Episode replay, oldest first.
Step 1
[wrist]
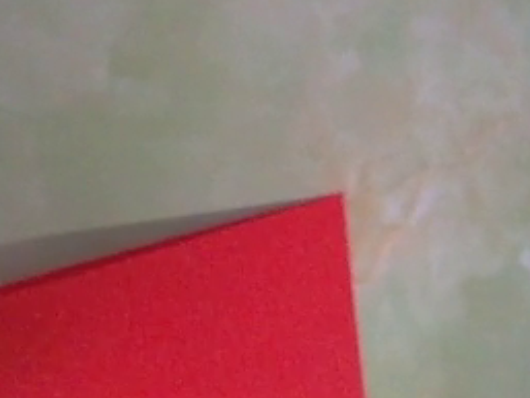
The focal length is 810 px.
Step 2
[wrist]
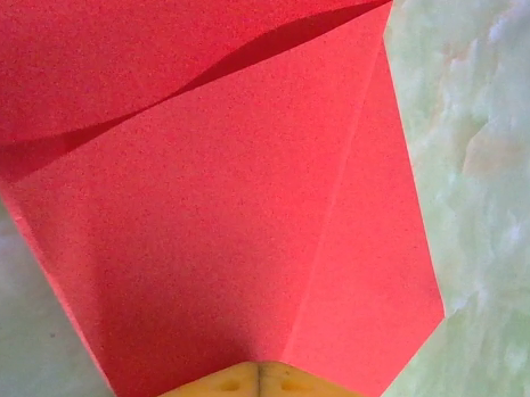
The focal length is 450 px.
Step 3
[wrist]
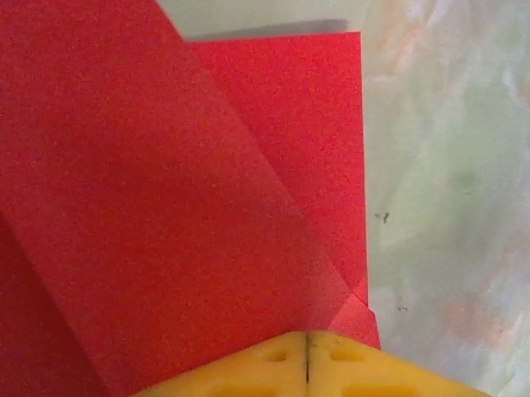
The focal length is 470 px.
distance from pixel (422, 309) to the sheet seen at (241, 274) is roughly 72 millimeters
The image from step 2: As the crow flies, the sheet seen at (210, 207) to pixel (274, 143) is 20 millimeters.
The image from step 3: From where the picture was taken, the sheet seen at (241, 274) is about 81 millimeters away.
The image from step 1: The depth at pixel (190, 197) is 145 millimeters.
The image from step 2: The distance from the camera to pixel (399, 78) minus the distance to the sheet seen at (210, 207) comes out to 44 millimeters.
